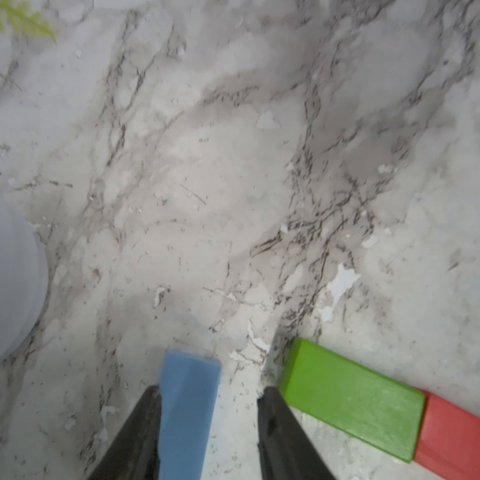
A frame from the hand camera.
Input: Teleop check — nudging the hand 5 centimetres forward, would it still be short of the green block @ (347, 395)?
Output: No
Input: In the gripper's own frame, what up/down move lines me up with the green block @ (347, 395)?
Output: Go 2.8 centimetres down.
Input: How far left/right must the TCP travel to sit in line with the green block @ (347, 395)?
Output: 6.5 centimetres right, roughly.
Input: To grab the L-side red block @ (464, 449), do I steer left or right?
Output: The L-side red block @ (464, 449)? right.
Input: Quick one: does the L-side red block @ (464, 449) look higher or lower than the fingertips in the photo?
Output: In the photo, the L-side red block @ (464, 449) appears lower than the fingertips.
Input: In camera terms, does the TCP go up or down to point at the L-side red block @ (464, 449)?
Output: In the picture, down.
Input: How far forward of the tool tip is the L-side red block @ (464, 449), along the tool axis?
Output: 0.6 centimetres.
